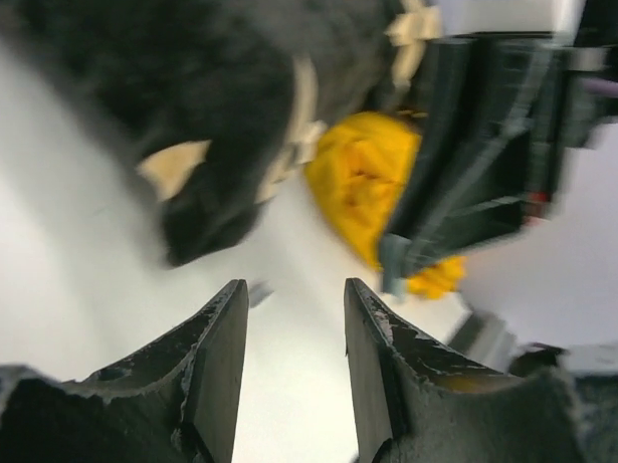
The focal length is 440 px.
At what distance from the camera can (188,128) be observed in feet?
1.08

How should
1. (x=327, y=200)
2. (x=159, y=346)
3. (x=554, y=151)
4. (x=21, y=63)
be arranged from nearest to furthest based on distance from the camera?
(x=159, y=346) → (x=554, y=151) → (x=21, y=63) → (x=327, y=200)

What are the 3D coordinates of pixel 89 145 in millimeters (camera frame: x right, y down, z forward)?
(-205, -81, 401)

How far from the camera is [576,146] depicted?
22.2 centimetres

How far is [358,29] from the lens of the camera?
0.48 metres

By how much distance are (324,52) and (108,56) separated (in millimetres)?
190

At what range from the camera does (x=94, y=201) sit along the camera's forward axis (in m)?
0.37

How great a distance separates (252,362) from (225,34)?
273 mm

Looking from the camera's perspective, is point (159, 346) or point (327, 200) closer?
point (159, 346)

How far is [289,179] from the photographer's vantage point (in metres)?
0.59

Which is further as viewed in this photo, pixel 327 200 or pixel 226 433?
pixel 327 200

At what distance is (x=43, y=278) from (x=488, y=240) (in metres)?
0.30

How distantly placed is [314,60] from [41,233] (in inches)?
10.56

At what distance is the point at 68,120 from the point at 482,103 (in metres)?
0.36

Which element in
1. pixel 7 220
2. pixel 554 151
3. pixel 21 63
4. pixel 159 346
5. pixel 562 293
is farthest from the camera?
pixel 562 293

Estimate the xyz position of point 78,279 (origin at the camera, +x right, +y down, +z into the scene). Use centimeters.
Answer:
(-17.5, 3.7, 32.5)

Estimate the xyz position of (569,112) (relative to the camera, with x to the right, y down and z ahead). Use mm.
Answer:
(127, -58, 212)

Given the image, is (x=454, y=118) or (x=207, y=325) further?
(x=454, y=118)

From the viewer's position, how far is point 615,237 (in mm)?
663

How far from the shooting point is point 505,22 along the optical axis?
0.729ft

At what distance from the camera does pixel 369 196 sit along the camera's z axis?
22.82 inches

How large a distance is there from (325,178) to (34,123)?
13.66 inches

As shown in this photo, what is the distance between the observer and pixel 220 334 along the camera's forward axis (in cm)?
9.4
